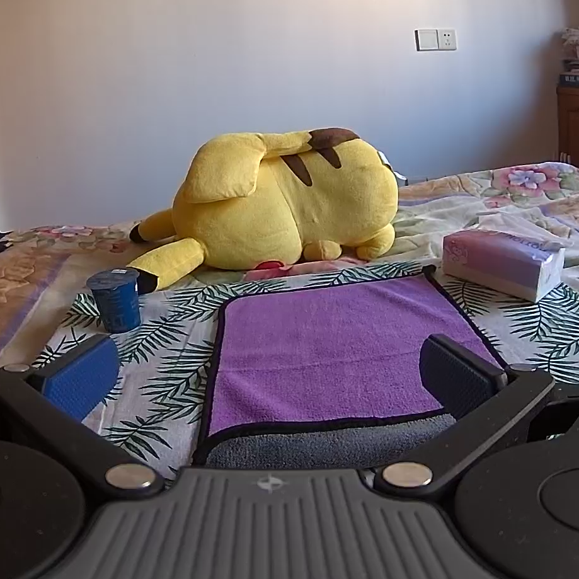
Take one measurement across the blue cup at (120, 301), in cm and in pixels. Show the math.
Real size ≈ 5.6 cm
Edges: (93, 303), (139, 300)
Apparent size = √((139 − 93)² + (303 − 300)²) = 46 px
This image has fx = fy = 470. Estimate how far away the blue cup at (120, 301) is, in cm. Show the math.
Distance = focal length × real size ÷ apparent size = 470 × 5.6 ÷ 46 = 57.2 cm
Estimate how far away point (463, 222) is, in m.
0.867
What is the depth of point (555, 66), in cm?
164.6
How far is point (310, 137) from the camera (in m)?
0.767
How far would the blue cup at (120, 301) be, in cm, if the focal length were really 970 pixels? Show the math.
Distance = focal length × real size ÷ apparent size = 970 × 5.6 ÷ 46 = 118.1 cm
